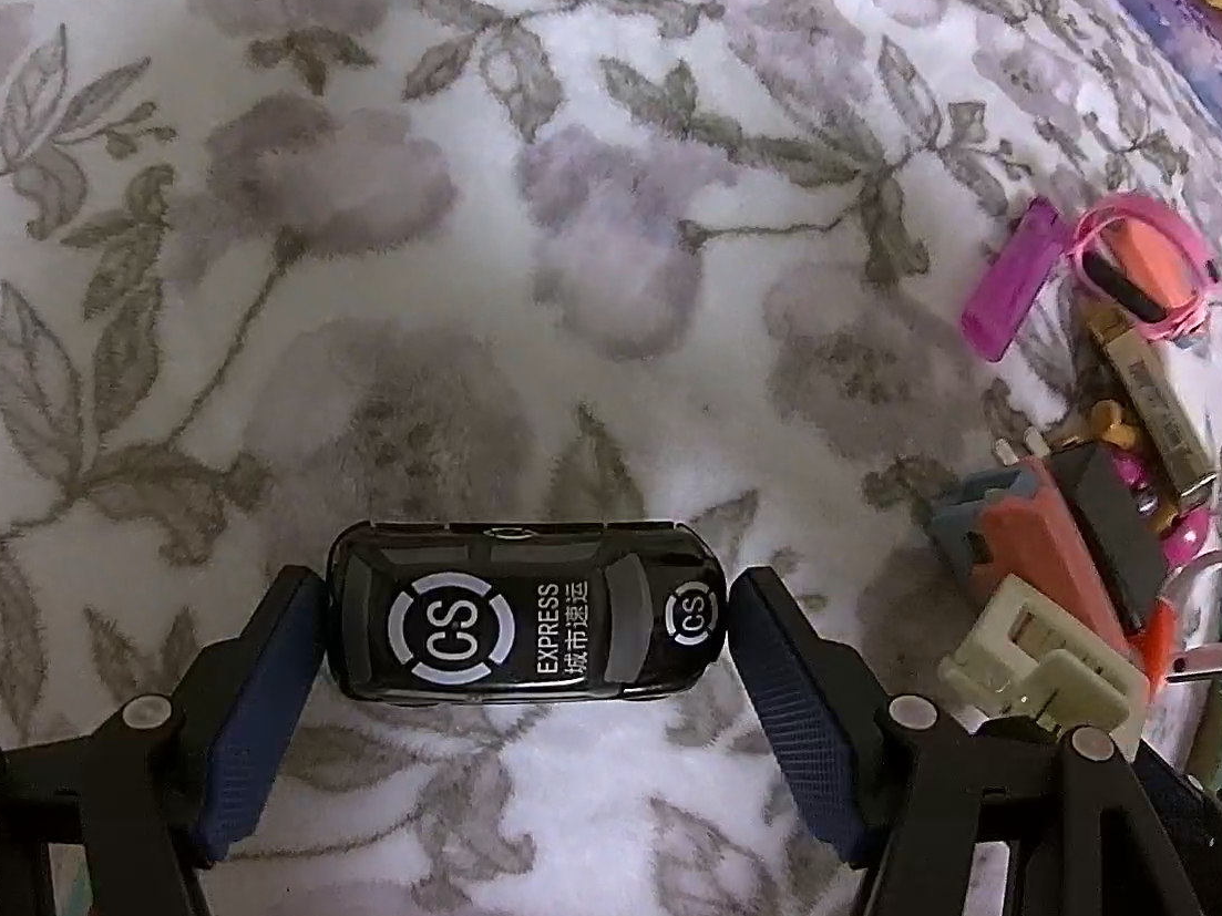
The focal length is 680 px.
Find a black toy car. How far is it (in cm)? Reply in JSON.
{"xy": [526, 615], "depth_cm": 10.2}
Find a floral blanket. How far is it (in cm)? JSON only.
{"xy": [416, 139], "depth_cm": 16.7}
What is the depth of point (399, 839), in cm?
12.5
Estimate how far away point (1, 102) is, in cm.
15.7
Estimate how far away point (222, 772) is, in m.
0.068
